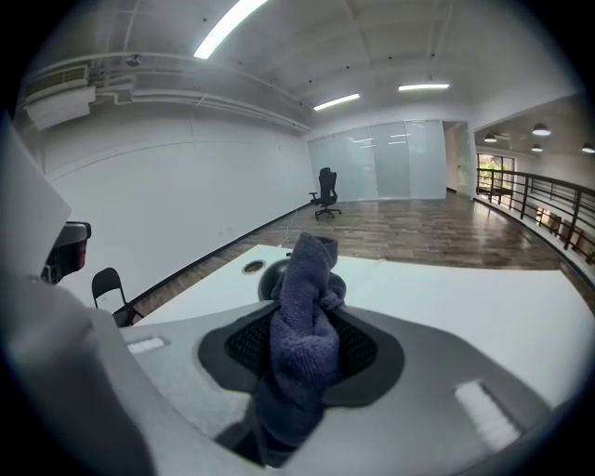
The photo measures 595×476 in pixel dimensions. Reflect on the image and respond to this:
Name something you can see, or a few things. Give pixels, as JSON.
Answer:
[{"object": "cloth", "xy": [306, 316]}]

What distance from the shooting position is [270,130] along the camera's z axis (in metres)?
3.10

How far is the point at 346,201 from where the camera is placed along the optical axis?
4250mm

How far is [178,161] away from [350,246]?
9.790 ft

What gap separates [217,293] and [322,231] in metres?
2.21

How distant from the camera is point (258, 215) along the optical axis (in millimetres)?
3152

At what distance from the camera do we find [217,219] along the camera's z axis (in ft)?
7.86

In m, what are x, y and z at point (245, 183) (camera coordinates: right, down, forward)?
(-1.191, -1.115, 2.803)

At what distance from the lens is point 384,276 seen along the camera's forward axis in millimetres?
229

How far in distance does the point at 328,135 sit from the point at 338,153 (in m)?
0.68

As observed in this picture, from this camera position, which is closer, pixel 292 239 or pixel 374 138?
pixel 292 239

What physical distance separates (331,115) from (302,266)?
198.38 inches

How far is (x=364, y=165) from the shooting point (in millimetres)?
3594

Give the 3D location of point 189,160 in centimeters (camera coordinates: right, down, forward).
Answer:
(-189.9, -127.3, 183.6)

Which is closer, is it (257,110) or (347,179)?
(257,110)

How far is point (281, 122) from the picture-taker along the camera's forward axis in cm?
298.1

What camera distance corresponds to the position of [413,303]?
6.33 inches

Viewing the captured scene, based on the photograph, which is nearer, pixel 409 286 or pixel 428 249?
pixel 409 286
